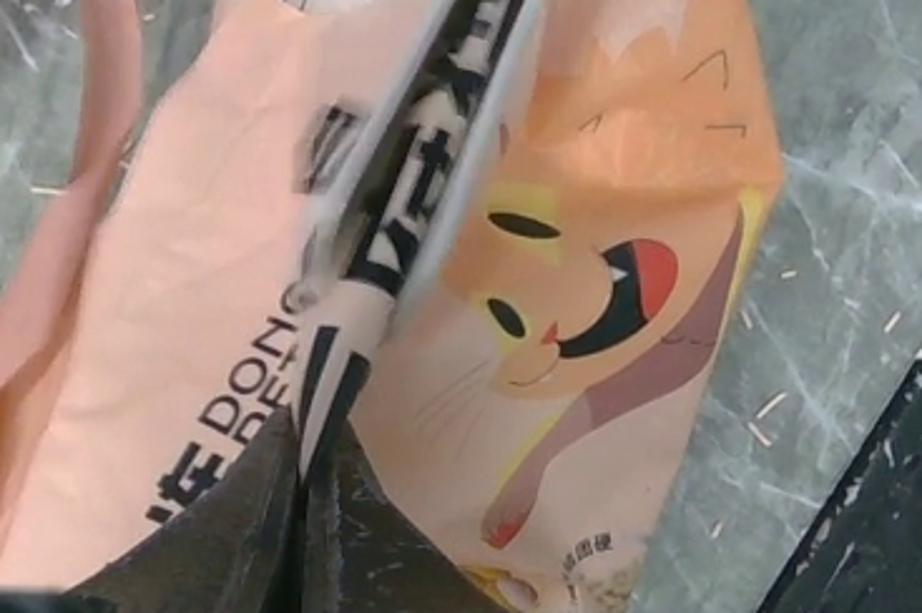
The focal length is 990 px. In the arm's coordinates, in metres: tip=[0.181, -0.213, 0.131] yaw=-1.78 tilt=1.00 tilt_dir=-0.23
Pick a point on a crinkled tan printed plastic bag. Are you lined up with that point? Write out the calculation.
Crinkled tan printed plastic bag: at (526, 415)
Where the gripper would land, going straight down: (319, 436)
Offset right in the picture ~ 0.039 m
Offset up in the picture ~ 0.004 m
Picture right, in the arm's axes = (cos(yaw), sin(yaw)) = (cos(-1.78), sin(-1.78)) = (-0.208, -0.978)
Picture up, in the arm's axes = (-sin(yaw), cos(yaw)) = (0.978, -0.208)
Move = offset right * picture right + offset up * picture up = 0.039 * (-0.208, -0.978) + 0.004 * (0.978, -0.208) = (-0.004, -0.039) m
New position = tip + move = (0.181, -0.213) + (-0.004, -0.039) = (0.177, -0.252) m
Length of the move = sqrt((-0.004)**2 + (-0.039)**2) = 0.039 m
Lined up (within 0.02 m)? 0.039 >= 0.02, so no
